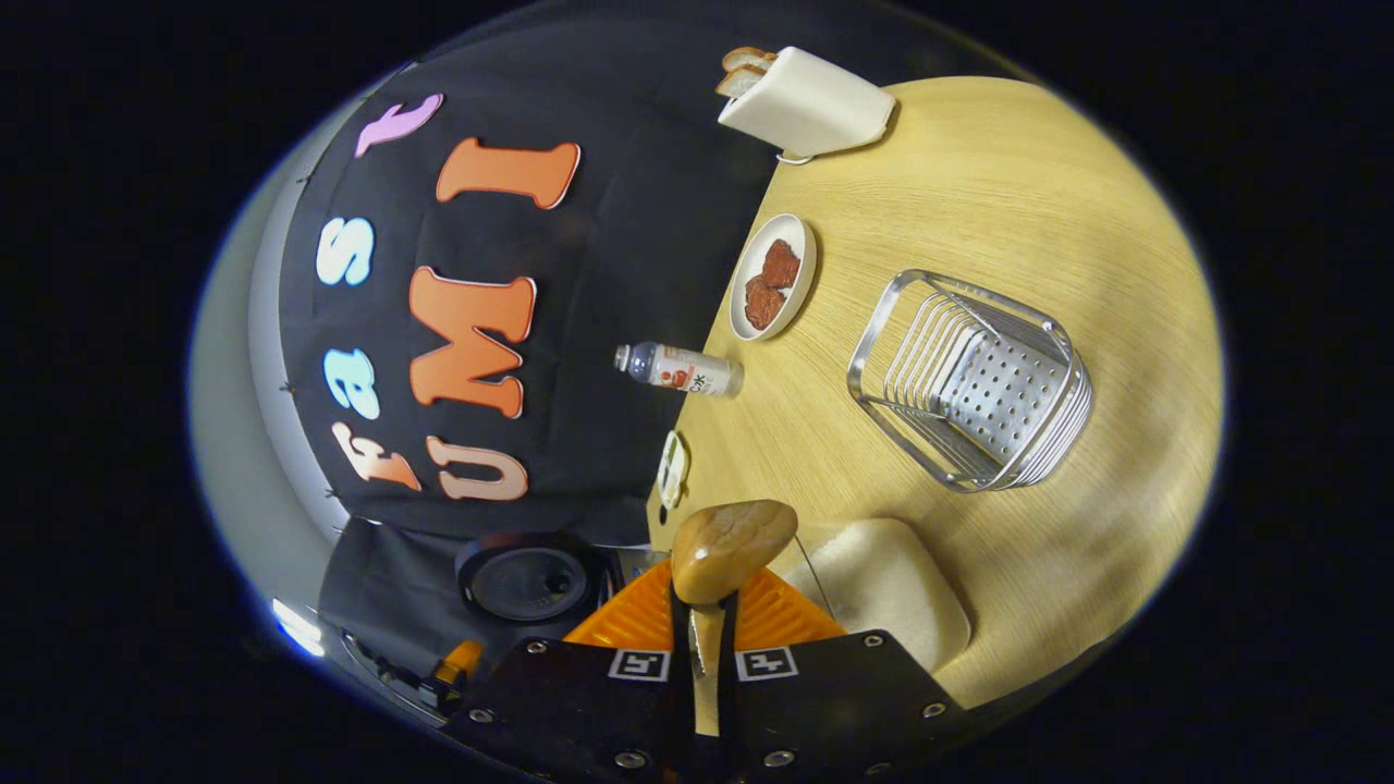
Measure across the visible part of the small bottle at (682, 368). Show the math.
Actual size ≈ 18.5 cm
Edge pixels: (616, 355), (740, 381)
Size in pixels = √((740 - 616)² + (381 - 355)²) = 127 px
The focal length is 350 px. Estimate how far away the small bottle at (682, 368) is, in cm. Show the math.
Depth = focal length × actual size / size in pixels = 350 × 18.5 / 127 = 51.0 cm
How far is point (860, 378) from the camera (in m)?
0.285
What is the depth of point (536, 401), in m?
0.763
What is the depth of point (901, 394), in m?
0.236
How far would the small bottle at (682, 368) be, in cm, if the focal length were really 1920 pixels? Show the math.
Depth = focal length × actual size / size in pixels = 1920 × 18.5 / 127 = 279.7 cm
